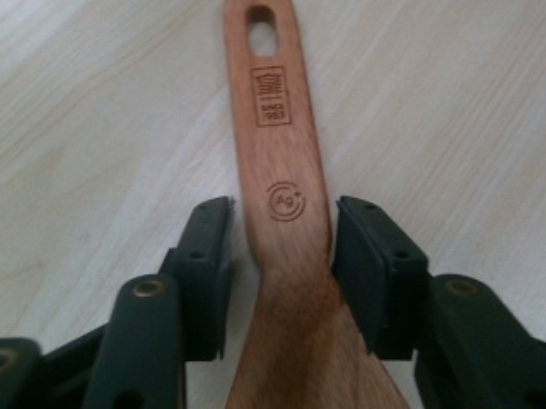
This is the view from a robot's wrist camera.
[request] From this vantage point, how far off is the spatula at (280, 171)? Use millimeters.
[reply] About 111 mm.
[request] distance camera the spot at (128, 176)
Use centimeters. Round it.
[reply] About 11 cm.
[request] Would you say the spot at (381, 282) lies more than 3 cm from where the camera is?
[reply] Yep.
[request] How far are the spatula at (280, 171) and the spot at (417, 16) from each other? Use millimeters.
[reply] About 77 mm.
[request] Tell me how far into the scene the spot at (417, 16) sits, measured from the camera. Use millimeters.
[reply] About 132 mm.
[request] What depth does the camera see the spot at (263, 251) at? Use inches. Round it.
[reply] About 4 in.
